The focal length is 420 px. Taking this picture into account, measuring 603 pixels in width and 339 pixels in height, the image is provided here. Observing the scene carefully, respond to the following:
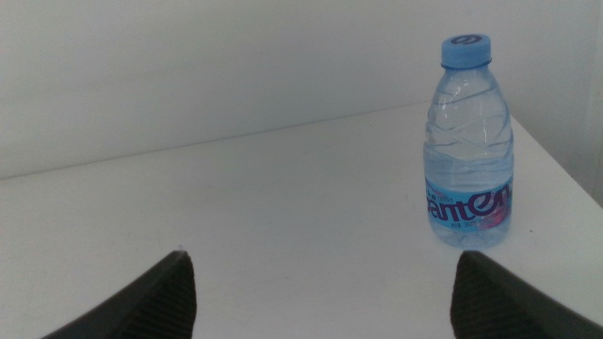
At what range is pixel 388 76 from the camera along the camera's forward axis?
590 millimetres

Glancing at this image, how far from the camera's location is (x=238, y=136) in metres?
0.645

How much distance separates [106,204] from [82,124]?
17.3 cm

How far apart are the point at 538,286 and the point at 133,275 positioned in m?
0.343

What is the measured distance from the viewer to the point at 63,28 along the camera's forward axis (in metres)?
0.566

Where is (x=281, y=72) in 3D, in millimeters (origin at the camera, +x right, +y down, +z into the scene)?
(-20, -137, 590)

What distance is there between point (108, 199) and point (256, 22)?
0.981 feet

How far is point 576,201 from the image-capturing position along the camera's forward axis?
375 mm

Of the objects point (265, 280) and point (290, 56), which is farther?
point (290, 56)

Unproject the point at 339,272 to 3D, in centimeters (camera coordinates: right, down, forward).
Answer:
(3.7, 8.5, 35.7)

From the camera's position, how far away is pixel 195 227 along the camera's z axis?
0.457 m

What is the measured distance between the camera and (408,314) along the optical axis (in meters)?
0.308

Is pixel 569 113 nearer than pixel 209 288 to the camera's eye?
No

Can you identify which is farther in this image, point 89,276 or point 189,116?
point 189,116

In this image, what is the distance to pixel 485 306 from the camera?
100 millimetres

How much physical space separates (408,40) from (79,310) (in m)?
0.487

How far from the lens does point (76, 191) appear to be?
23.15 inches

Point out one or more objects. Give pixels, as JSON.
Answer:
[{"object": "blue-capped water bottle", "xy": [468, 141]}]
